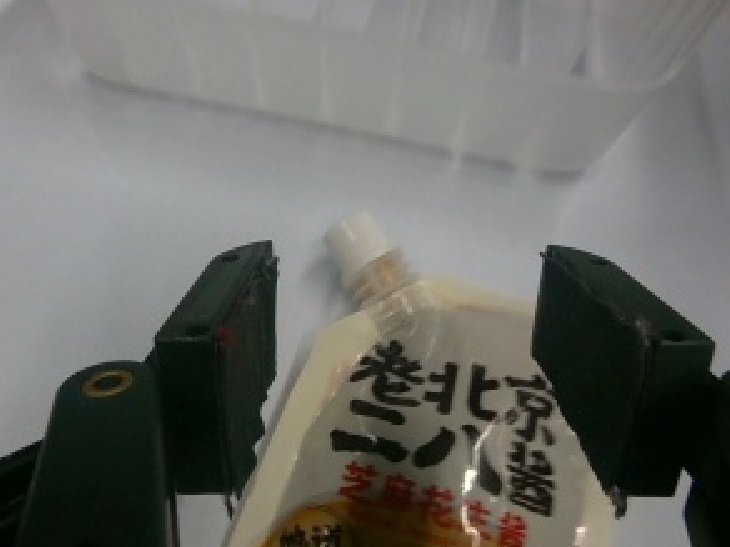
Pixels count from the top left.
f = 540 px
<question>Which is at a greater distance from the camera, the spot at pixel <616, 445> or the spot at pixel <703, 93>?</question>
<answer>the spot at pixel <703, 93></answer>
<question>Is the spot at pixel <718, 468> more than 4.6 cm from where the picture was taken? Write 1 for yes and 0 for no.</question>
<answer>1</answer>
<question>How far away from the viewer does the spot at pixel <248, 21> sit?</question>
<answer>approx. 17.1 cm</answer>
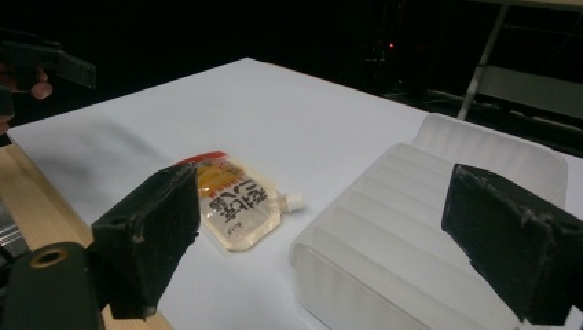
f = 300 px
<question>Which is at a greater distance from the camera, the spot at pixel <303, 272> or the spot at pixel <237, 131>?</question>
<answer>the spot at pixel <237, 131></answer>
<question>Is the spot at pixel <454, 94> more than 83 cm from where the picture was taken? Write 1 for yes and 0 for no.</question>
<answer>1</answer>
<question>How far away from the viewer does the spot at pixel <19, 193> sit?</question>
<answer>approx. 37.1 cm</answer>
